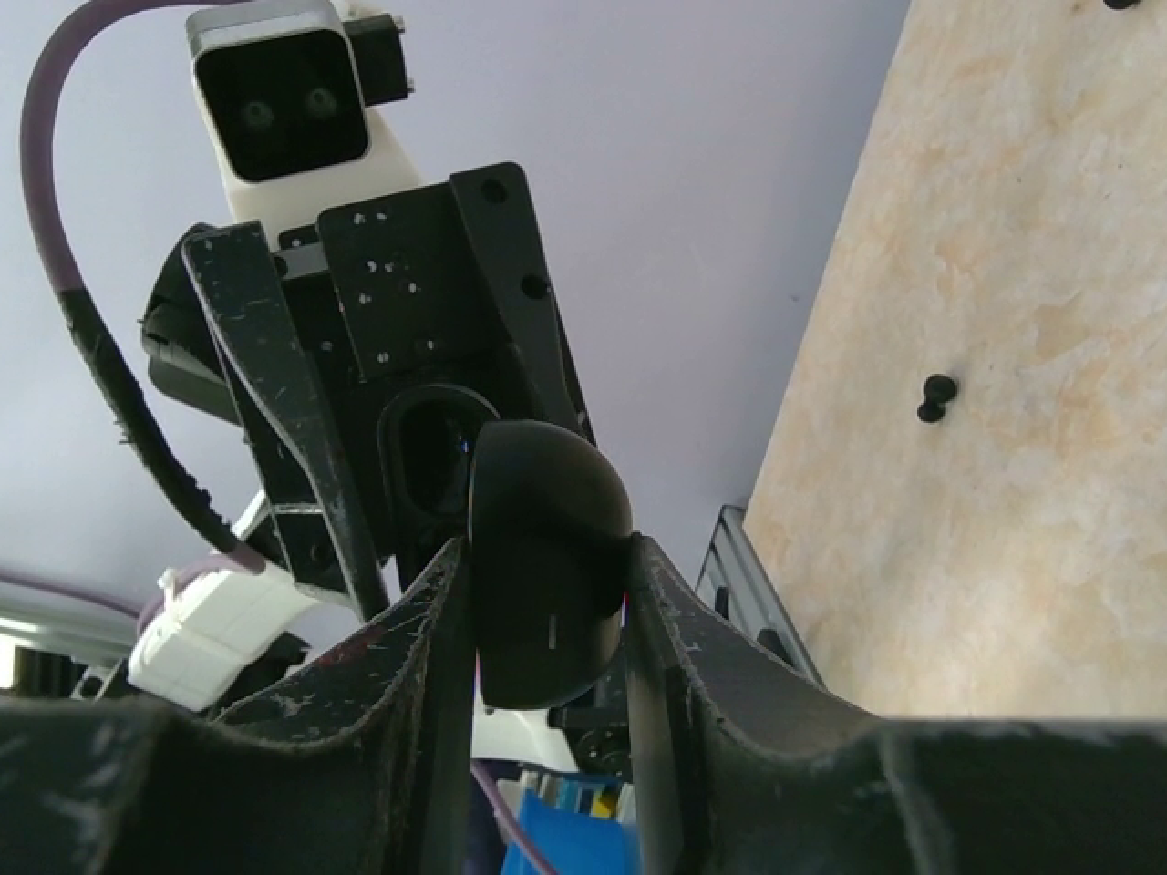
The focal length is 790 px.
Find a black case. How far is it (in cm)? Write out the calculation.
Location: (535, 482)
Edges: (550, 423), (550, 708)
Size in pixels = 708 − 423 = 285 px
True size ≈ 5.0 cm
Distance from the camera = focal length × true size ÷ size in pixels = 790 × 5.0 ÷ 285 = 13.9 cm
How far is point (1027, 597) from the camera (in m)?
0.328
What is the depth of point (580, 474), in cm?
13.4
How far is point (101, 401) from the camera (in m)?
0.753
